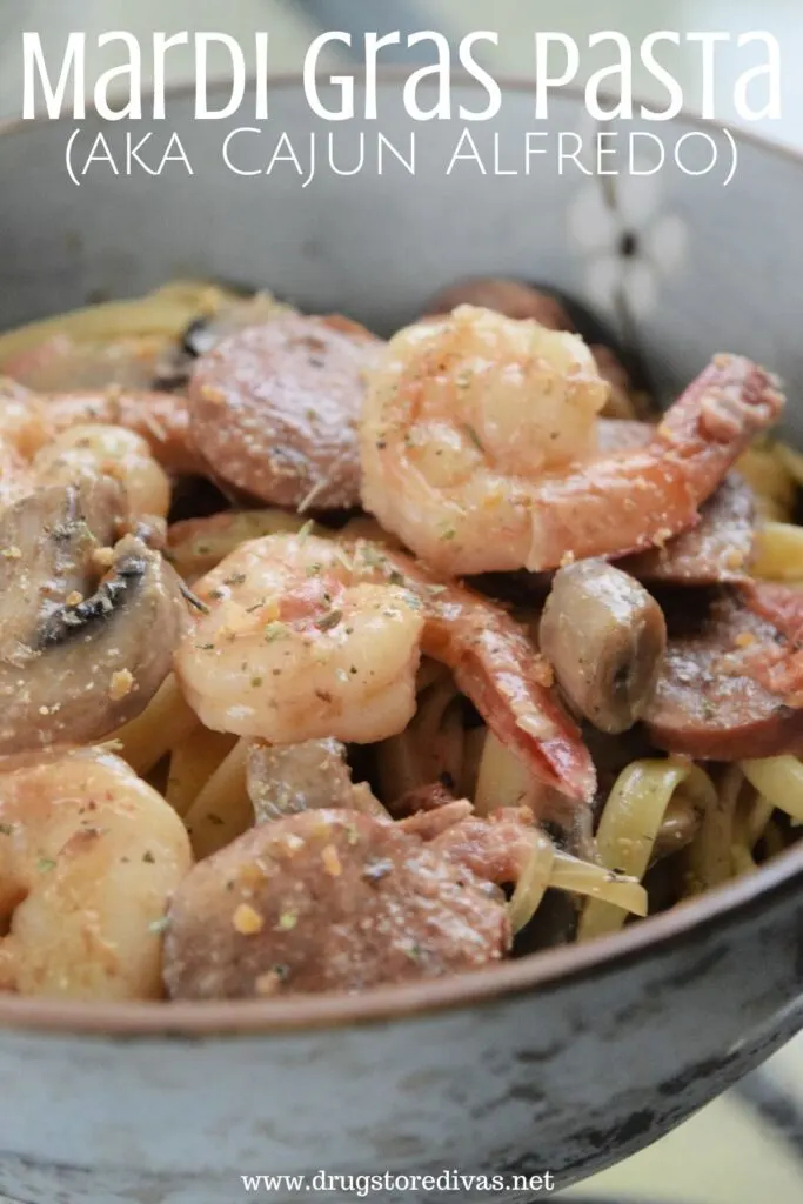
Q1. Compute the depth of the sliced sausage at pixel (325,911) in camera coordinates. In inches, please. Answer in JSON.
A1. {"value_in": 9.1}

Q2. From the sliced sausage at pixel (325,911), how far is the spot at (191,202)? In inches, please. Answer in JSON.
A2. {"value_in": 6.6}

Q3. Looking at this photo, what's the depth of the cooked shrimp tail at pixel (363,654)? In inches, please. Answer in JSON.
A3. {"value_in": 10.0}

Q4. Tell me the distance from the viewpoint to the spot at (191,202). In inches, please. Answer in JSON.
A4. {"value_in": 14.1}

